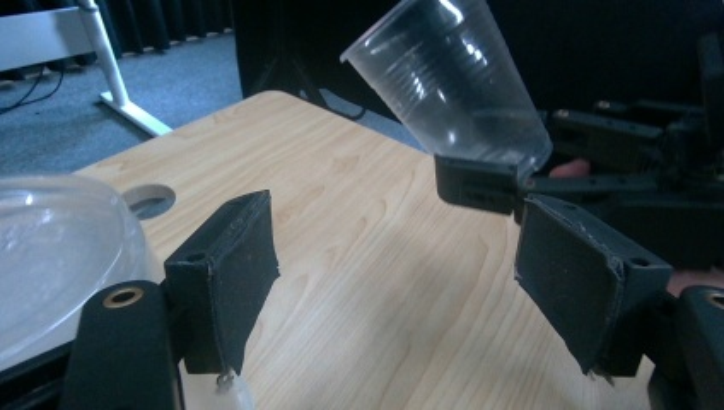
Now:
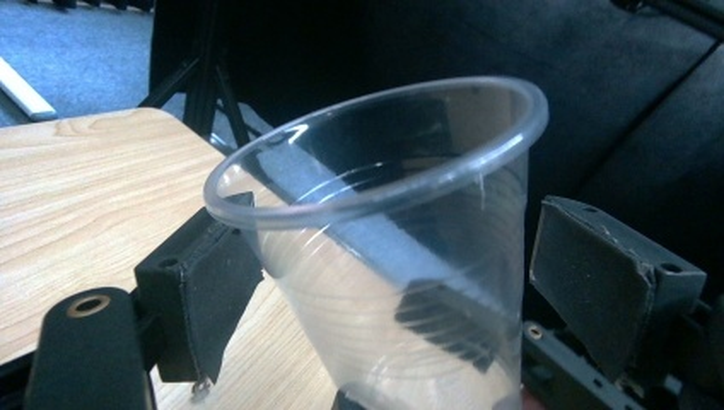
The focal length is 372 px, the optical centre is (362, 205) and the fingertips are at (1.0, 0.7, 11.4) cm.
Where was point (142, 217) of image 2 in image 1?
[292, 165]
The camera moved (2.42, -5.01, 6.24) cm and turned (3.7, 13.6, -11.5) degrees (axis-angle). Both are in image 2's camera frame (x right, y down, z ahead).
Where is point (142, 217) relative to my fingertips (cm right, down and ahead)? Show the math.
Same point in image 1: (292, 165)
Lens distortion: small
With the camera's turn undone = (292, 165) rotated by (-3.7, -13.6, 11.5) degrees = (204, 164)
Shift in x = 204 - 142 = 62 px
Pixels from centre = 204 - 362 = -158 px
Depth = (focal length * move right - pixels from centre * move ahead) / shift = (372 * 2.42 - (-158) * 6.24) / 62 = (900.24 - (-985.92)) / 62 = 1886.16 / 62 = 30.4 cm
Right of the camera = (x - centre x) * depth / focal length = (142 - 362) * 30.4 / 372 = -18.0 cm
Down from the camera = (y - centre y) * depth / focal length = (217 - 205) * 30.4 / 372 = 1.0 cm
From the fingertips = (right, down, depth) - fingertips = (-18.0, 1.0, 30.4) - (1.0, 0.7, 11.4) = (-19.0, 0.3, 19.0) cm
Between the fingers? no
